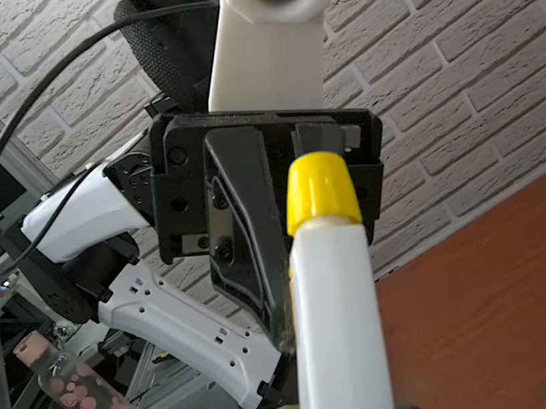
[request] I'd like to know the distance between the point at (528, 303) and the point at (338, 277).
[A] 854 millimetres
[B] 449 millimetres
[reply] [B]
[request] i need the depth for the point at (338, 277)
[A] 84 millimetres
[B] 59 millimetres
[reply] [A]
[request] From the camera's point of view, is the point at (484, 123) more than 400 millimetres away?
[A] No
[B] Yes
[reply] [B]
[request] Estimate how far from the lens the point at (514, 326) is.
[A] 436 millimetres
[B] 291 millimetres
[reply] [A]
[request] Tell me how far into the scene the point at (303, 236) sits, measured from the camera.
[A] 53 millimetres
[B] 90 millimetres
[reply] [B]
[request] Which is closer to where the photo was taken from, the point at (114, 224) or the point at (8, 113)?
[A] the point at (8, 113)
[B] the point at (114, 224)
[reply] [B]
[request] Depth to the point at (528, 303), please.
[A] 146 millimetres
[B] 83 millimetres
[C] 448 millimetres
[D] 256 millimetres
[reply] [C]
